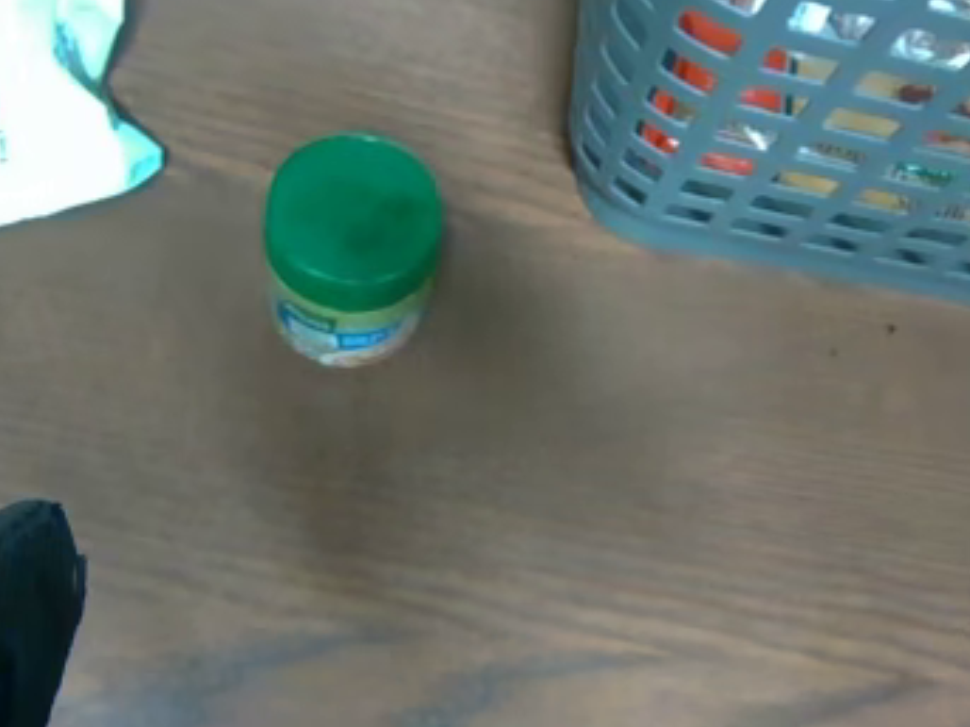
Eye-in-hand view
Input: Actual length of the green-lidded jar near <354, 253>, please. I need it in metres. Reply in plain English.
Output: Lengthwise, the green-lidded jar near <354, 253> comes in at around 0.096 m.
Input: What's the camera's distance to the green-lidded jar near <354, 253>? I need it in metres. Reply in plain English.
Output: From the viewpoint of this photo, the green-lidded jar near <354, 253> is 0.332 m away.
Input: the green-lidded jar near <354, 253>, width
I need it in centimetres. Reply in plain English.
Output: The physical width of the green-lidded jar near <354, 253> comes out to 6.3 cm.
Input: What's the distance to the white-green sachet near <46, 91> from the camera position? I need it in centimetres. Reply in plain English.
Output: Looking through the camera, the white-green sachet near <46, 91> is about 37.7 cm away.
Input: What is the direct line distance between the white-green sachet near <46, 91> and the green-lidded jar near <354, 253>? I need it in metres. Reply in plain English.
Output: Measured point to point, the white-green sachet near <46, 91> and the green-lidded jar near <354, 253> are 0.158 m apart.
